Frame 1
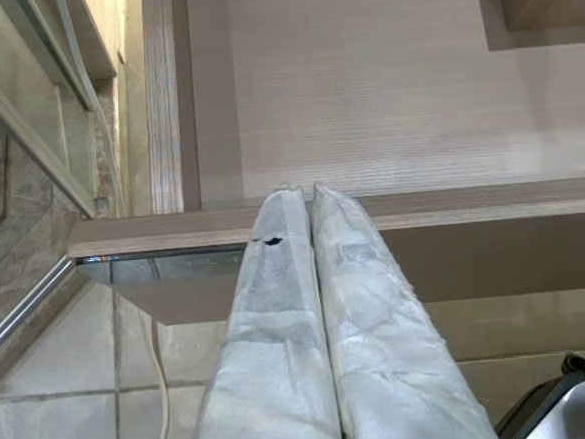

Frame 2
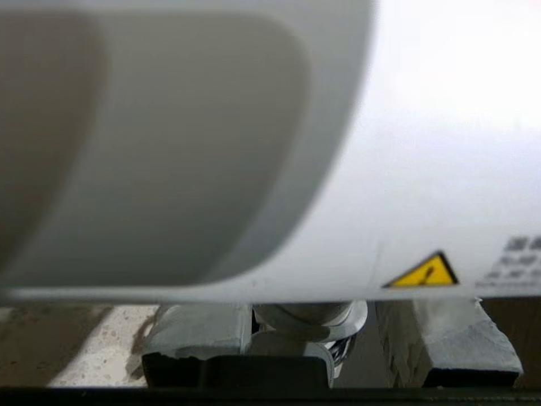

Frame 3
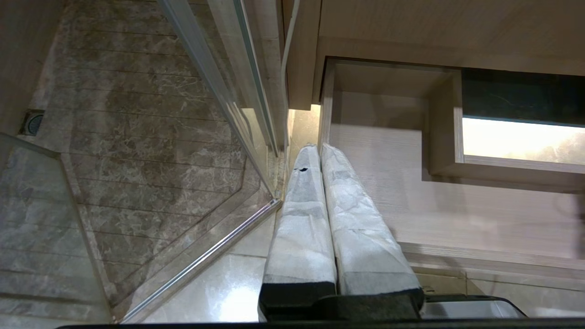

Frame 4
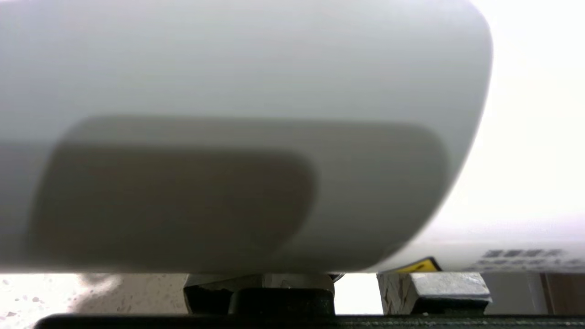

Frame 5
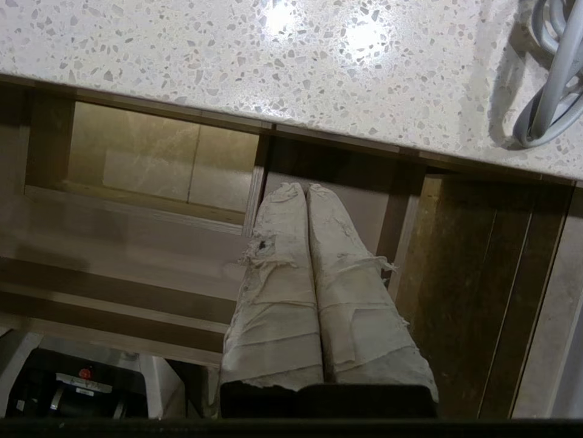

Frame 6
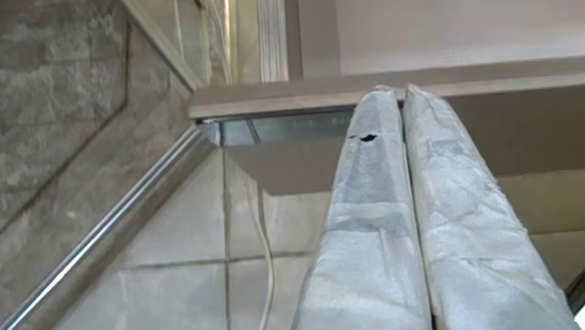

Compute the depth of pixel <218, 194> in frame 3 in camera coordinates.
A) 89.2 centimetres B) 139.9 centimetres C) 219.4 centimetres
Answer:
A
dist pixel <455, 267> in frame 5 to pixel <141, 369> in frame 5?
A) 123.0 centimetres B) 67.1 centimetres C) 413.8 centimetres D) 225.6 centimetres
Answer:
B
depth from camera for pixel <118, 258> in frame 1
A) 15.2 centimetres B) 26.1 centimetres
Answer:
B
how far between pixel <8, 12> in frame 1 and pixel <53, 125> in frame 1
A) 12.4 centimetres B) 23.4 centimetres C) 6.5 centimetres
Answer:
A
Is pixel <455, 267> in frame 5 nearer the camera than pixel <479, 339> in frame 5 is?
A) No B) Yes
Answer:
A
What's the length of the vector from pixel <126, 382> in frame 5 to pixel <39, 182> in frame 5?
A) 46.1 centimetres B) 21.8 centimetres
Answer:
A
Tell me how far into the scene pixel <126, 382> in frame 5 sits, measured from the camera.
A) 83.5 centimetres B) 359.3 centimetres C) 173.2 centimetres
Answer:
A
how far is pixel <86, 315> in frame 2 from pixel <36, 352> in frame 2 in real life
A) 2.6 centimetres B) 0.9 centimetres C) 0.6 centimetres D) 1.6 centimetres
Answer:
A
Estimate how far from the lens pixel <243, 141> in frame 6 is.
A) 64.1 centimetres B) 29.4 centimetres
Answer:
B
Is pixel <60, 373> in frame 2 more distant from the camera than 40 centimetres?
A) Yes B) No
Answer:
B
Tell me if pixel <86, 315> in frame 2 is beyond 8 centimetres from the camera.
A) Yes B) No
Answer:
A
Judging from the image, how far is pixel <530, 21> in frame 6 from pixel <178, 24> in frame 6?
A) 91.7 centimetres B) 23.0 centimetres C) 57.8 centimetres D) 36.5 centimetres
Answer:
D
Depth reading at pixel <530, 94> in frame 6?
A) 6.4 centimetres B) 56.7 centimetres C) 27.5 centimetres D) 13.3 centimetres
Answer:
C
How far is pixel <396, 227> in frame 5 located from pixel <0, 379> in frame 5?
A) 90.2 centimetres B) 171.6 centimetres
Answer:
A
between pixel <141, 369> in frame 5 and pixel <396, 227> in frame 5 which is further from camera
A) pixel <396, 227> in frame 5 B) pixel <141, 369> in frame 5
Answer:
B
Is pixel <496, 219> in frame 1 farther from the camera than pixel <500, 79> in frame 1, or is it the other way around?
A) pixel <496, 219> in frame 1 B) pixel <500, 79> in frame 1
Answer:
B
